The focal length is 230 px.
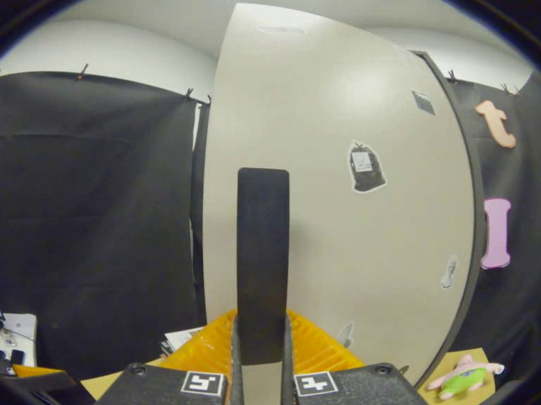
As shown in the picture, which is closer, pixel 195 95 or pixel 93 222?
pixel 93 222

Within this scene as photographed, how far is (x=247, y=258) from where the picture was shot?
0.12 metres

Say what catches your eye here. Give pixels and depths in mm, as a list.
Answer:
- black door handle [262, 263]: 124 mm

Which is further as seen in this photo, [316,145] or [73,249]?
[73,249]

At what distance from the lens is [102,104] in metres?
0.80

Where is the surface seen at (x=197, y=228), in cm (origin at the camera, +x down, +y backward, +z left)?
(14.7, -111.2, 38.1)

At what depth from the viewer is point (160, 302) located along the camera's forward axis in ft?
2.98

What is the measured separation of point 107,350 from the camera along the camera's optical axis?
2.137 ft

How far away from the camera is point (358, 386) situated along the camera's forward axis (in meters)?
0.04

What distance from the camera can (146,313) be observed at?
0.84m

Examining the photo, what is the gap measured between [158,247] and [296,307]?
3.291ft

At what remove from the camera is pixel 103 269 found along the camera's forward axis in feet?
2.49

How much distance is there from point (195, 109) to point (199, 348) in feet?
4.74

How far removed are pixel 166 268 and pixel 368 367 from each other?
111.3 cm

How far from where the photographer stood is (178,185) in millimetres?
1101

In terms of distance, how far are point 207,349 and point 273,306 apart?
0.05 metres

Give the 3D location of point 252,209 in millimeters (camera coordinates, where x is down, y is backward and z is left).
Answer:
(4, -127, 10)

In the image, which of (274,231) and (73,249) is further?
(73,249)
